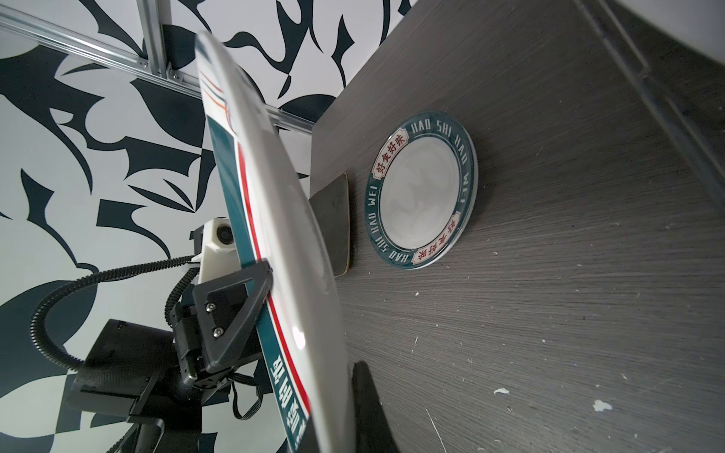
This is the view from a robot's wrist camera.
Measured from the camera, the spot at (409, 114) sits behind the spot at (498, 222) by 5.6 in.
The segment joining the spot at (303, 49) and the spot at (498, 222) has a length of 21.3 in.
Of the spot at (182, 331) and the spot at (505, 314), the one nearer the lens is the spot at (182, 331).
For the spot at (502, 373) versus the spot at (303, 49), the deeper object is the spot at (303, 49).
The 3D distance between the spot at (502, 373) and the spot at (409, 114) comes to 13.8 in.
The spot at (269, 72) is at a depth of 25.0 in.
